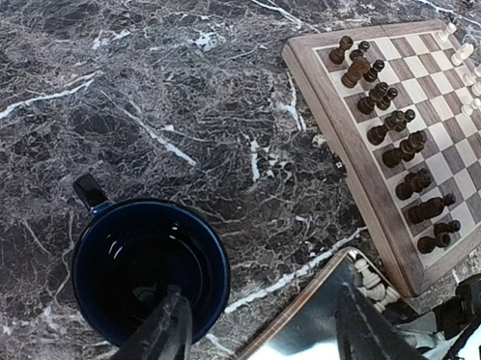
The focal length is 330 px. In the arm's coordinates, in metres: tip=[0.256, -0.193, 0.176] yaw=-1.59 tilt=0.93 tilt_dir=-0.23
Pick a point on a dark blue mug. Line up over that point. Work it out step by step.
Dark blue mug: pixel (143, 246)
Spot straight below the gripper: (221, 301)
Offset right in the image ≈ -0.050 m
Offset up in the image ≈ 0.036 m
Image right, in the arm's axes = (cos(yaw), sin(yaw)) = (cos(-1.59), sin(-1.59)) = (-0.019, -1.000)
Image up, in the arm's axes = (-sin(yaw), cos(yaw)) = (1.000, -0.019)
Move = offset right * image right + offset up * image up = -0.050 * (-0.019, -1.000) + 0.036 * (1.000, -0.019) = (0.037, 0.049) m
New position = tip + move = (0.256, -0.193) + (0.037, 0.049) = (0.293, -0.144) m
Length of the move = sqrt(0.037^2 + 0.049^2) = 0.061 m
Already lined up (within 0.02 m)? 0.061 >= 0.02, so no
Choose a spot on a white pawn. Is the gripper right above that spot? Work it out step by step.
White pawn: pixel (467, 48)
Spot straight below the gripper: (221, 301)
Offset right in the image ≈ 0.317 m
Offset up in the image ≈ 0.273 m
Image right, in the arm's axes = (cos(yaw), sin(yaw)) = (cos(-1.59), sin(-1.59)) = (-0.019, -1.000)
Image up, in the arm's axes = (-sin(yaw), cos(yaw)) = (1.000, -0.019)
Move = offset right * image right + offset up * image up = 0.317 * (-0.019, -1.000) + 0.273 * (1.000, -0.019) = (0.267, -0.322) m
New position = tip + move = (0.256, -0.193) + (0.267, -0.322) = (0.523, -0.515) m
Length of the move = sqrt(0.267^2 + (-0.322)^2) = 0.418 m
Lined up (within 0.02 m)? 0.418 >= 0.02, so no
